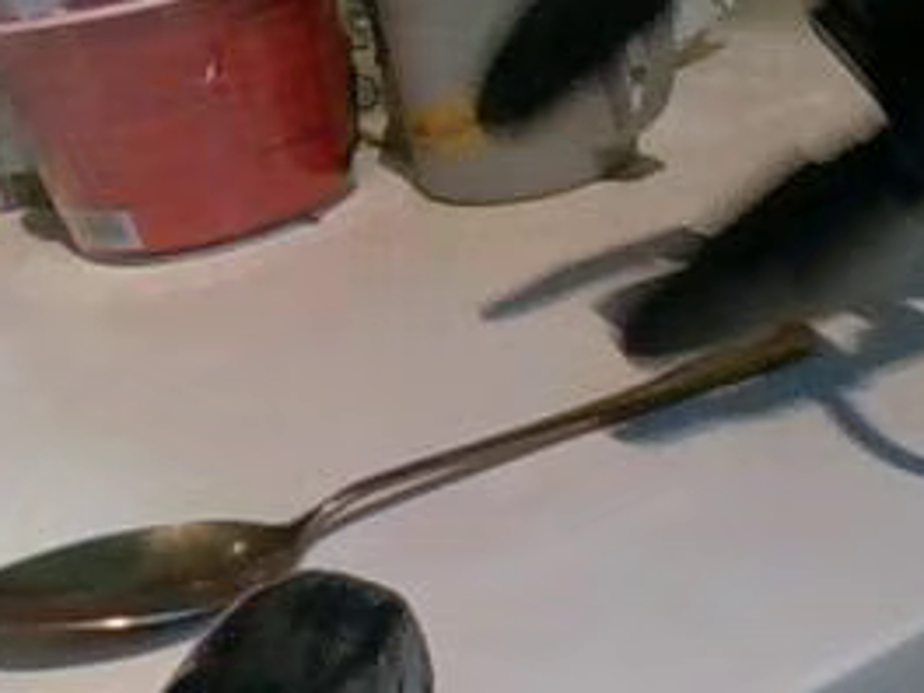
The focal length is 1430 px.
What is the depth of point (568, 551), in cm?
27.5
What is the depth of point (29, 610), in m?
0.270
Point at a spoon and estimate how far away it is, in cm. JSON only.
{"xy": [162, 575], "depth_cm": 27.8}
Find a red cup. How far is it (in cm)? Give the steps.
Location: (187, 113)
Endpoints: (38, 149), (348, 63)
Span in pixels = √((348 − 38)² + (149 − 63)²) = 322 px
Actual span ≈ 10.5 cm
Distance from the camera = focal length × actual span / span in pixels = 1430 × 10.5 / 322 = 46.6 cm
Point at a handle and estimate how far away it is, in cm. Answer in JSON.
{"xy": [785, 348], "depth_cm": 32.8}
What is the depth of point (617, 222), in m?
0.431
